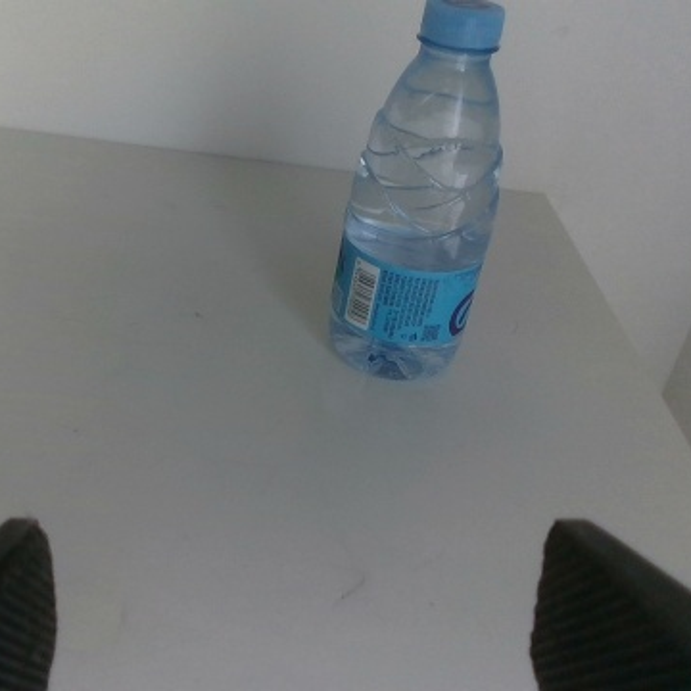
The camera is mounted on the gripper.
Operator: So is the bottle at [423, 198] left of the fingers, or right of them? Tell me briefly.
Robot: Confirmed: right.
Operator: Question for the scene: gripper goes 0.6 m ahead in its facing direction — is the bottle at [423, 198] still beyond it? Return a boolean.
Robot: false
